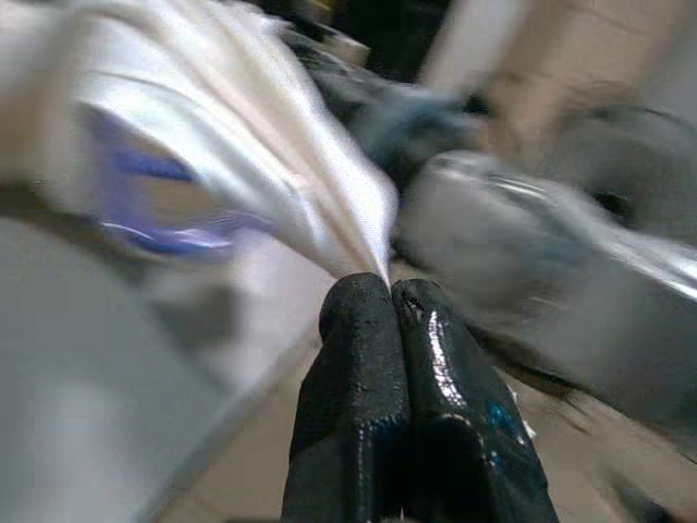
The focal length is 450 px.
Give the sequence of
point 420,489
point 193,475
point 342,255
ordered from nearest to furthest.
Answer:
point 420,489 < point 342,255 < point 193,475

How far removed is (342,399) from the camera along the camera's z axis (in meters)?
0.060

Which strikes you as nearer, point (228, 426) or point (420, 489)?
point (420, 489)

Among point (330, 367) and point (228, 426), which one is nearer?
point (330, 367)

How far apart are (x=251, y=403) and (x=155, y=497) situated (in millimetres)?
70

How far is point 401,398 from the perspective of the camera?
0.201 feet

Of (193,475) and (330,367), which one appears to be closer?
(330,367)

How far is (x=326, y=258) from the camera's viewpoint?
118 mm

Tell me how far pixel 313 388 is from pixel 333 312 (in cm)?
1.7

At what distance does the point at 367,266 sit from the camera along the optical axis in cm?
10.8

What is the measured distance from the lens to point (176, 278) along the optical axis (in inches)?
12.35

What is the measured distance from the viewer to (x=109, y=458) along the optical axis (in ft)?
0.665

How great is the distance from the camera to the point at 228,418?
0.797 ft

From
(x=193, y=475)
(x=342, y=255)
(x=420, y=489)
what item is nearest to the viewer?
(x=420, y=489)

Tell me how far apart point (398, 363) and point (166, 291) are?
0.886 feet

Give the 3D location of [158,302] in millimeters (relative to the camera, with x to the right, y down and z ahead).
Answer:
(-127, 25, 290)

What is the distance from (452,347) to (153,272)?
0.941 feet

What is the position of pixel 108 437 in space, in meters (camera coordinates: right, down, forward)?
(-0.116, 0.082, 0.210)

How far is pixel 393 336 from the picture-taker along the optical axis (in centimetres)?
7.1

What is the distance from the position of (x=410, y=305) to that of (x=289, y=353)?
9.18 inches

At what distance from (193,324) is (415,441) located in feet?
0.830

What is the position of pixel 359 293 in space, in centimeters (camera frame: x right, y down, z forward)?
(0.1, 0.5, 7.9)

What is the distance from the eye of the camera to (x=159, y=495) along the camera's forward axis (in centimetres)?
19.9
